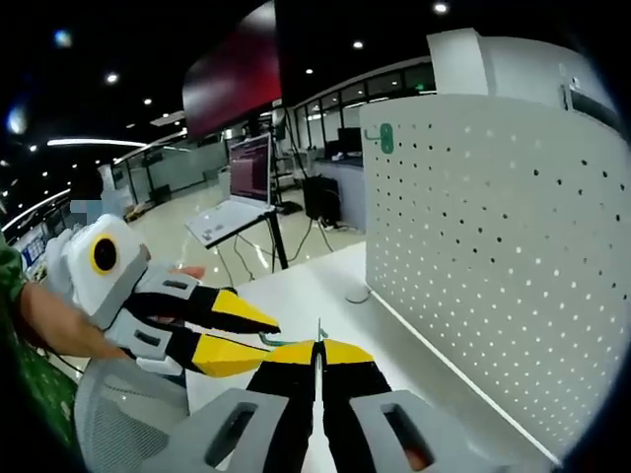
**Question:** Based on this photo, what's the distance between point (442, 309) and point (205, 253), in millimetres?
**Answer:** roughly 2806 mm

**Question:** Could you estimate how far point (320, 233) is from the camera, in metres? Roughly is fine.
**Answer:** Somewhere near 2.52 m.

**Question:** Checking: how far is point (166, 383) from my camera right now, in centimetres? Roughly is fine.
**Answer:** 22 cm.

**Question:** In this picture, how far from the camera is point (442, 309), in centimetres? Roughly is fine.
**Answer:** I'd estimate 26 cm.

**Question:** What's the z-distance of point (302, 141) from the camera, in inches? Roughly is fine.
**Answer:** Maybe 220 in.

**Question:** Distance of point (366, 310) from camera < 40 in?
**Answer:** Yes

